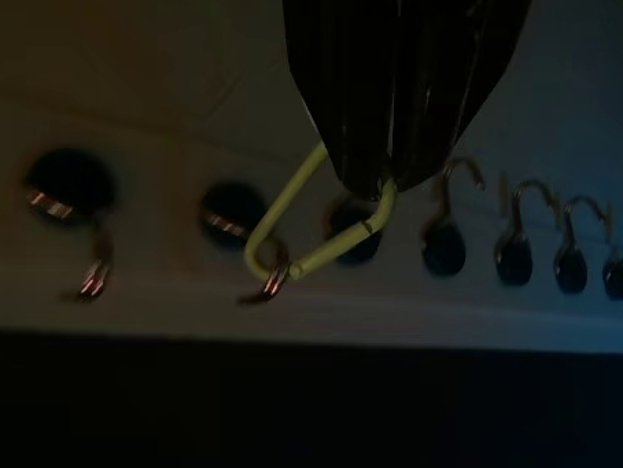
pixel (378,454) observed depth: 17.4 centimeters
camera-to-pixel (509,343) distance: 20.7 centimeters
pixel (61,140) observed depth: 12.9 centimeters
straight-line distance pixel (290,349) to pixel (61,140): 8.1 centimeters
sensor-to-pixel (290,349) distance: 15.9 centimeters
farther of pixel (557,269) and pixel (194,181): pixel (557,269)
estimated depth of pixel (498,342): 20.4 centimeters
estimated 3D distance, pixel (498,342) to pixel (509,343): 0.6 centimeters
